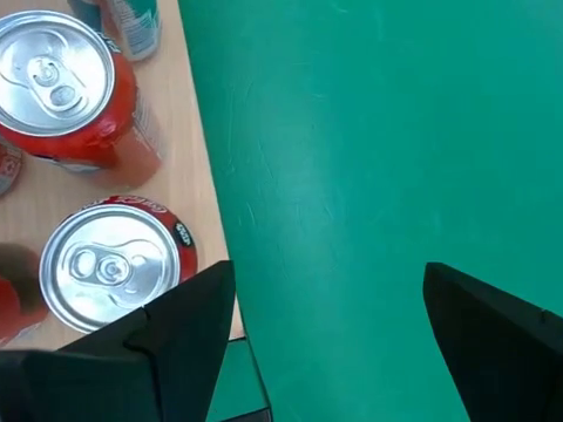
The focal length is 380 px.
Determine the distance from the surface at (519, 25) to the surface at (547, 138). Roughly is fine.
13 centimetres.
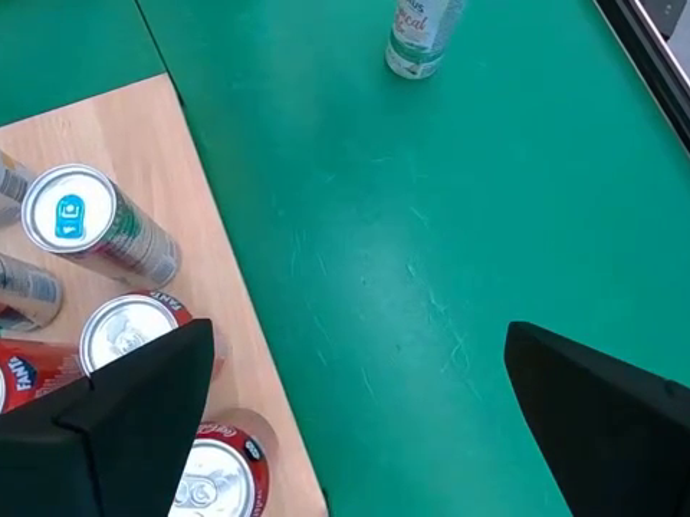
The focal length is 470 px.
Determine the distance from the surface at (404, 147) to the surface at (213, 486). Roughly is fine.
35 centimetres.
